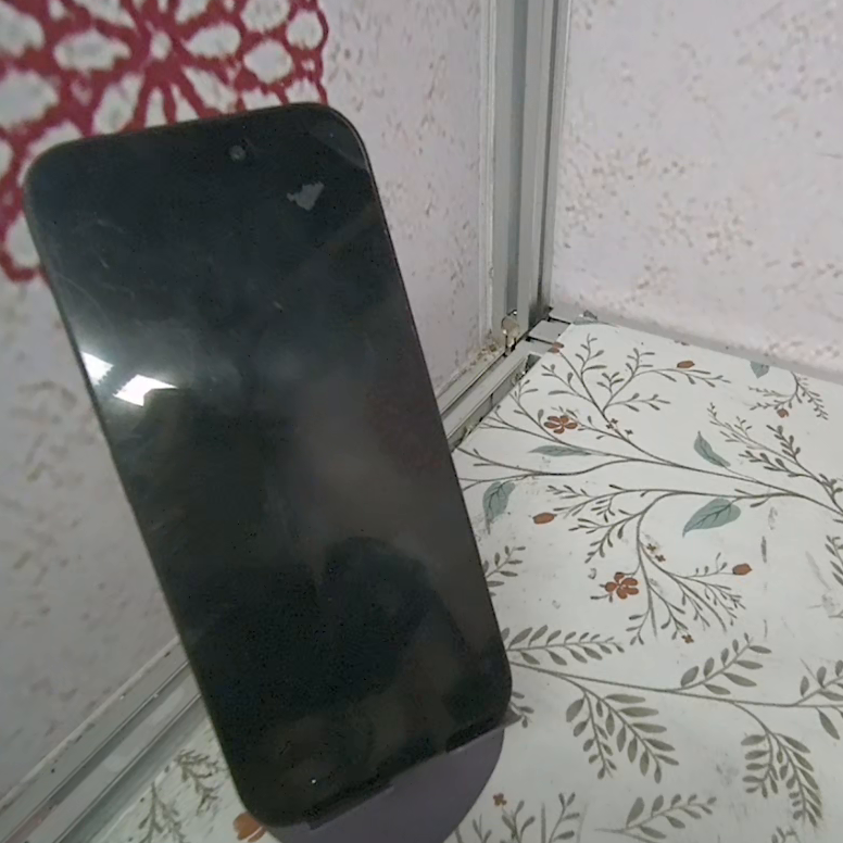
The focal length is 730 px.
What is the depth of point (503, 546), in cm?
30.4
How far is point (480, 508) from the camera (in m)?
0.32
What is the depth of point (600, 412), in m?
0.38
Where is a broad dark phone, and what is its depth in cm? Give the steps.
Pixel: (213, 237)
Endpoints: (130, 502), (435, 403)
Apparent size = sqrt((435 - 130)**2 + (502 - 403)**2) = 321 px
Physical size ~ 6.9 cm
Depth = focal length * physical size / apparent size = 730 * 6.9 / 321 = 15.7 cm
